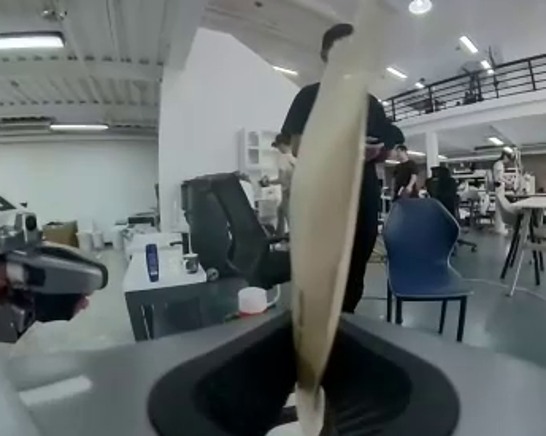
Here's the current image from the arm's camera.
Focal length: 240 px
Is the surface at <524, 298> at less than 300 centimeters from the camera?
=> yes
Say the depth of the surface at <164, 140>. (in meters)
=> 2.659 meters
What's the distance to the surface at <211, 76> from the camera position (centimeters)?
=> 325.5 centimeters
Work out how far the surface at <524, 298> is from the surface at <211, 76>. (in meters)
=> 4.509 meters
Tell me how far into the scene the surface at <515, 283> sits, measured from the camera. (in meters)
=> 1.294 meters
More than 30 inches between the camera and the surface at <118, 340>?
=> yes
